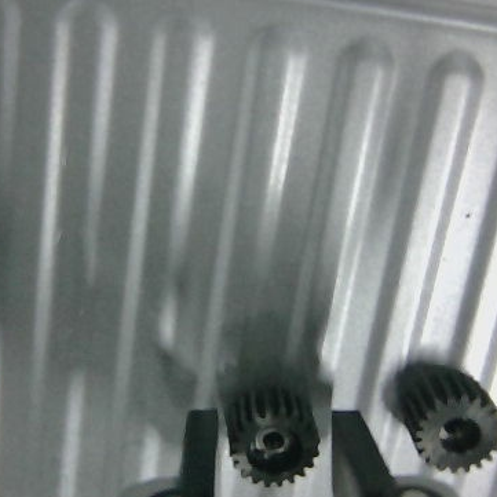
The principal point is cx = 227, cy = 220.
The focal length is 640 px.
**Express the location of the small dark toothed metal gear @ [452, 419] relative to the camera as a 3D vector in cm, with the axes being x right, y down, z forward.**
[5.4, 4.8, 15.4]

